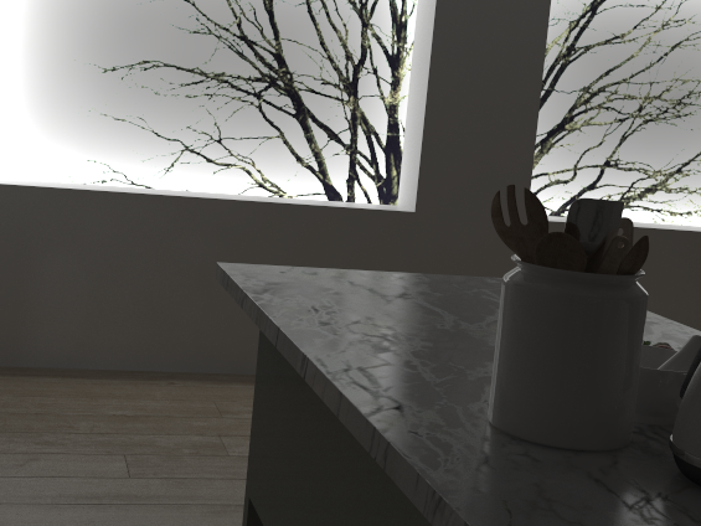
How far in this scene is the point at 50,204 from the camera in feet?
13.4

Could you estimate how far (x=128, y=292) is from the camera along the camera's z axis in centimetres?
421

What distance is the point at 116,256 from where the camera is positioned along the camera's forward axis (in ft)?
13.7

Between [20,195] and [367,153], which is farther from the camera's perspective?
[367,153]

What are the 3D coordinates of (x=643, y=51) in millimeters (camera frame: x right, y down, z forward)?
(1341, -973, 5092)

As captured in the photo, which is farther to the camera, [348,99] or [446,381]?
[348,99]

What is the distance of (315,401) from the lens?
6.37ft

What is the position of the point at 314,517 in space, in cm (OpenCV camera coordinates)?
(-6, 43, 191)

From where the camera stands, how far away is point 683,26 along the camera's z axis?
5127 millimetres

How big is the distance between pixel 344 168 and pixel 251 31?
72cm

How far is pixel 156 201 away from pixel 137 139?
1.52 ft

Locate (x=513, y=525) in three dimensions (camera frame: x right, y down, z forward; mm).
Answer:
(151, 245, 1063)

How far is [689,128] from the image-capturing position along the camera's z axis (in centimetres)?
522

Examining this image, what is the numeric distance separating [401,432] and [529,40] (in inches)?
135

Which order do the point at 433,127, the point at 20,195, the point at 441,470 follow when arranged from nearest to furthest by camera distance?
1. the point at 441,470
2. the point at 20,195
3. the point at 433,127

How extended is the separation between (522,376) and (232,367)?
3.13 metres

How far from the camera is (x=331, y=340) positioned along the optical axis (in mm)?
1772

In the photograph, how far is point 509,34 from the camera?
4.46 meters

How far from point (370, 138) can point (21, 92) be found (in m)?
1.49

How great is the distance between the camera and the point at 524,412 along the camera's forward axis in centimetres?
133

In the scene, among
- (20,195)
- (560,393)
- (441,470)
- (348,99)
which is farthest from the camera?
(348,99)

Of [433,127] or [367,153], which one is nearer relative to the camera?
[433,127]

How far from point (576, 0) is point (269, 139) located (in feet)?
5.04
